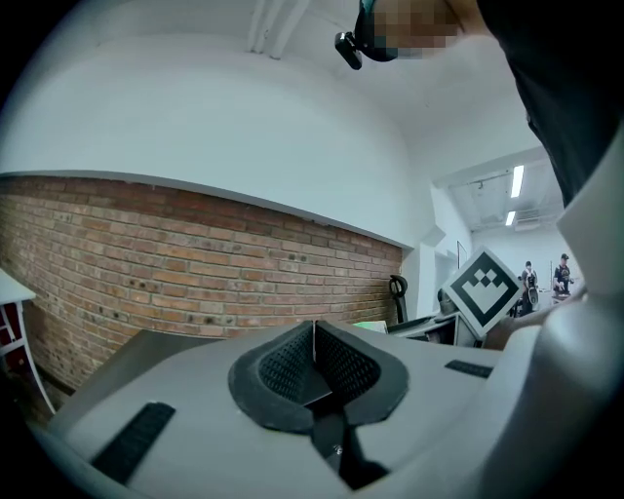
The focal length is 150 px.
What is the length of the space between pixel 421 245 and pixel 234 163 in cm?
142.0

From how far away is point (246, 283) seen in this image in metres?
0.631

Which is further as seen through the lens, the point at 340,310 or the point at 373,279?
the point at 373,279

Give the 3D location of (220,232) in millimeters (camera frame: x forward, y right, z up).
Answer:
(598, -412, 73)

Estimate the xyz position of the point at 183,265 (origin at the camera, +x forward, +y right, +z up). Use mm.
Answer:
(508, -546, -72)

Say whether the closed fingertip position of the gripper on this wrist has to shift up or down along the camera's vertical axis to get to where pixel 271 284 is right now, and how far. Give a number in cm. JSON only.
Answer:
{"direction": "down", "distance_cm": 11.8}

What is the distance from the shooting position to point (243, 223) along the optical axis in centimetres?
65.0

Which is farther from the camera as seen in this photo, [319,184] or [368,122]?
[368,122]

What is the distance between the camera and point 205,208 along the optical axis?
569mm

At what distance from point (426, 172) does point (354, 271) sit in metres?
1.292

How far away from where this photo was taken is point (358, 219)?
0.820 meters

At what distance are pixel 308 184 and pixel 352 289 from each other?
2.245 feet

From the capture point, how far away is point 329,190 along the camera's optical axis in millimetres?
741

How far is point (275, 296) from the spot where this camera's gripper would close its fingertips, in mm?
634

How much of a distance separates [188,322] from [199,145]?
755 millimetres

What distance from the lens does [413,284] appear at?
3.492ft

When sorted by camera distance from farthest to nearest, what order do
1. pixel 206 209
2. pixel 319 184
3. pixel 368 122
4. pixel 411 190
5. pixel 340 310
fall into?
pixel 411 190, pixel 368 122, pixel 340 310, pixel 319 184, pixel 206 209

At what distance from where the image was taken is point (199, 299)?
0.525 metres

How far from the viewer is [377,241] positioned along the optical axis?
109.0 cm

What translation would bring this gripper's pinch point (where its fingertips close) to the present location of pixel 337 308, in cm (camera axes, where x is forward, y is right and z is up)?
(73.9, 14.5, -30.9)

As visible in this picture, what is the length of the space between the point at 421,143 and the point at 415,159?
8.55 inches

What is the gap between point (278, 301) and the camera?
69.0 cm

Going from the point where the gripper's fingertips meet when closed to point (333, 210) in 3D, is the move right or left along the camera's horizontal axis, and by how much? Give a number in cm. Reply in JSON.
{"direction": "right", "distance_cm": 10.3}

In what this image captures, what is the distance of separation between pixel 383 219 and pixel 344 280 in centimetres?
48.5

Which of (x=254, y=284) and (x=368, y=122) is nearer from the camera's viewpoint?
(x=254, y=284)

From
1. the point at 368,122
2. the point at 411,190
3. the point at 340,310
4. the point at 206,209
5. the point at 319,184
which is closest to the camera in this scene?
the point at 206,209

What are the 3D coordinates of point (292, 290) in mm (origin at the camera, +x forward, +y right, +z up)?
(730, -105, -216)
